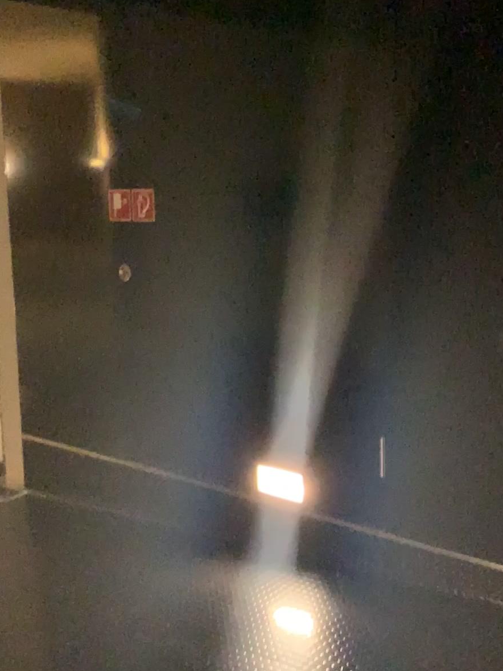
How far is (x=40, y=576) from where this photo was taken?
3896 mm

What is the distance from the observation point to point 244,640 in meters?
3.30

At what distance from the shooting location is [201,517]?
428 centimetres

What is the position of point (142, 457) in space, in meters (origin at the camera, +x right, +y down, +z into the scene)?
(-0.54, 0.60, 4.52)

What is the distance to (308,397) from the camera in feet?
12.5

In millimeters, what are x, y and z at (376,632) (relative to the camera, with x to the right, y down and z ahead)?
(439, 1042, 3284)

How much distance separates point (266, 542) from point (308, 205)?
1490 mm

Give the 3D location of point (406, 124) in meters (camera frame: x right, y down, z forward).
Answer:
(0.57, -0.77, 3.33)

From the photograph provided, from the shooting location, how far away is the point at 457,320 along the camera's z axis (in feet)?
11.0

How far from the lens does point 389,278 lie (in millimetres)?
3486

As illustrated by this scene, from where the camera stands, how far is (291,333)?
382 cm

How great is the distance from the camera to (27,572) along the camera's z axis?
3.93 meters

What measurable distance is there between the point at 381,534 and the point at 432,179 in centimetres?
142

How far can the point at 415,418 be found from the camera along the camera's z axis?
3.54 metres
